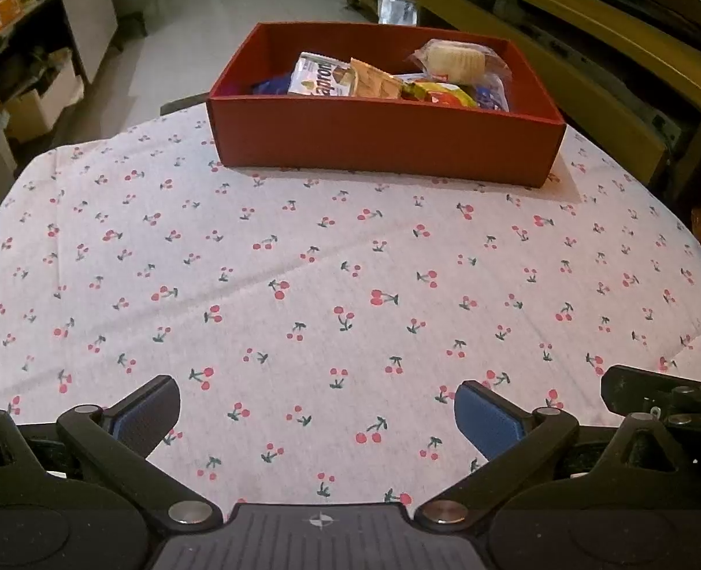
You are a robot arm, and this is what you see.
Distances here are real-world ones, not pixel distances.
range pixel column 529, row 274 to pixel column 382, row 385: 13.8 centimetres.
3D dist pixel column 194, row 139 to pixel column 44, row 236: 17.0 centimetres.
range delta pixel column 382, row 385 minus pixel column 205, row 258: -5.3 centimetres.
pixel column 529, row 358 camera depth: 25.3 centimetres.
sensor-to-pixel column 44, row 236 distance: 29.9 centimetres.
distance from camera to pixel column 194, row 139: 38.4 centimetres.
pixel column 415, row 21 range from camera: 90.9 centimetres.
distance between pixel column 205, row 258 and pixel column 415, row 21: 91.6 centimetres.
